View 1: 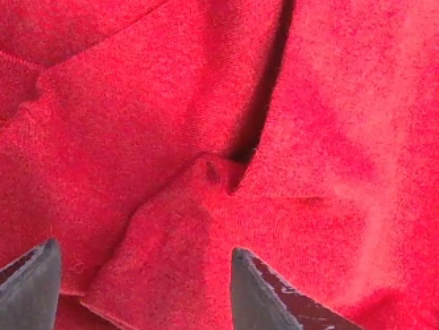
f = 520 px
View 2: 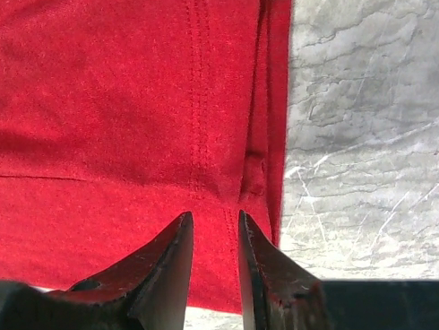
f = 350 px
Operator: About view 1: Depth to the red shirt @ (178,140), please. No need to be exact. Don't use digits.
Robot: Sixteen centimetres
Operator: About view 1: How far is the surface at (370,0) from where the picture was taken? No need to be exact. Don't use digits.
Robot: Sixteen centimetres
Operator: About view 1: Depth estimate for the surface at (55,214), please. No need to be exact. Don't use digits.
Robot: Fifteen centimetres
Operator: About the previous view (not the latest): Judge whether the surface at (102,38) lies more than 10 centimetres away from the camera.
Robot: Yes
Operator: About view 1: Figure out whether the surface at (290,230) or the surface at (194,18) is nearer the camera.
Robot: The surface at (194,18)
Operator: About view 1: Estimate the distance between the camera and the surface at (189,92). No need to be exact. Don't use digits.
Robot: Fifteen centimetres
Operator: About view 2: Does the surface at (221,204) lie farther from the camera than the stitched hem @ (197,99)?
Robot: Yes
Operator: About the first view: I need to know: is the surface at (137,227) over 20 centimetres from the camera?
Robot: No
